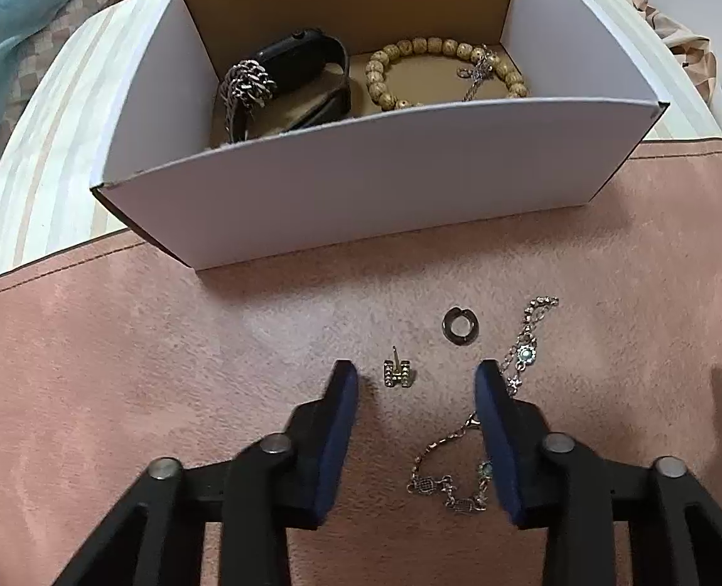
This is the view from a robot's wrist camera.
distance camera the spot at pixel column 413, row 374
[centimeters] Number only. 13.7
the depth at the spot at pixel column 262, row 149 in centimeters? Number only. 8.9
Tell me how far into the scene the spot at pixel column 365, row 449 sits, measured from the camera. [centimeters] Number only. 13.0
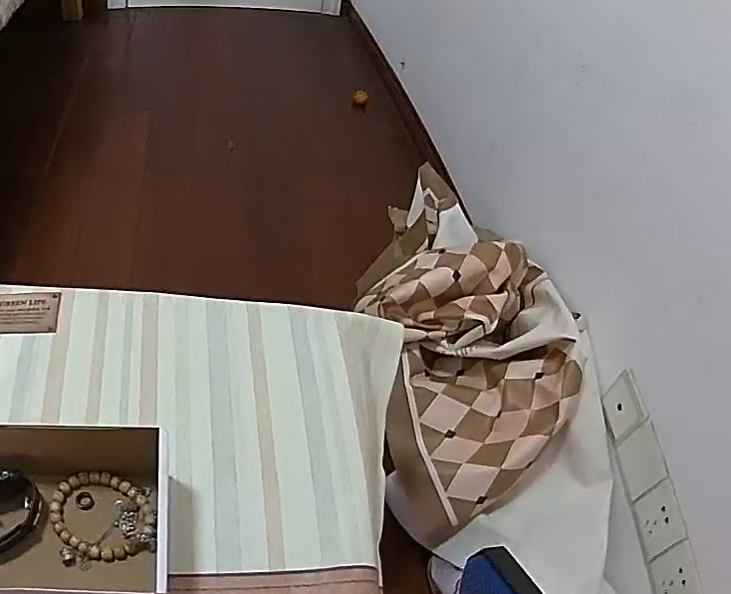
distance camera the spot at pixel column 286, row 90
[centimeters] Number only. 183.3
the depth at the spot at pixel column 314, row 319 in centimeters? Number only. 58.5
Tell me how far into the scene the spot at pixel column 463, row 11 sits, measured from the camera. [centimeters] Number only. 137.5
